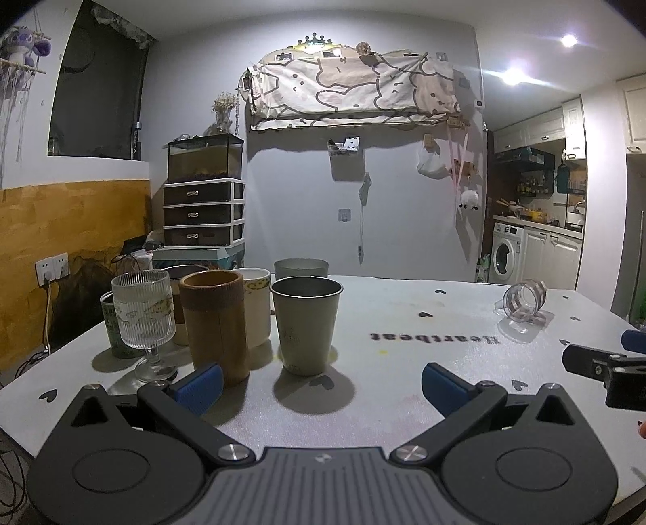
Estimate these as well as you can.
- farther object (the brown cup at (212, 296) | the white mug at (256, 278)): the white mug
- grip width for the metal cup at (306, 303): 6.3 cm
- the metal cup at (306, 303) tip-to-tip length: 11.7 cm
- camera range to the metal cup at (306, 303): 30.1 cm
